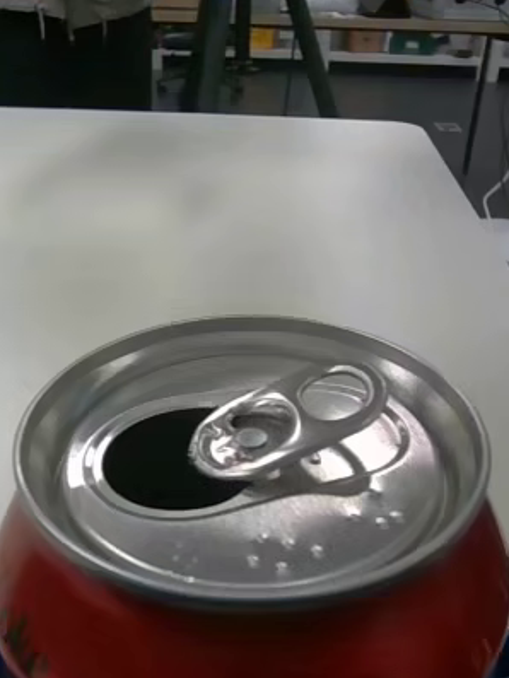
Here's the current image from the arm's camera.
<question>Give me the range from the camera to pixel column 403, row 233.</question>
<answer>50.8 centimetres.</answer>
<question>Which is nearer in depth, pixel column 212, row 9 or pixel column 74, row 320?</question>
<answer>Pixel column 74, row 320.</answer>
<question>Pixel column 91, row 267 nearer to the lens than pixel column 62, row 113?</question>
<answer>Yes.</answer>
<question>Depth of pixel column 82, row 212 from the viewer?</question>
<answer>53.5 centimetres.</answer>
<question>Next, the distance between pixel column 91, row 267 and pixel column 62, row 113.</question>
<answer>50.2 centimetres.</answer>
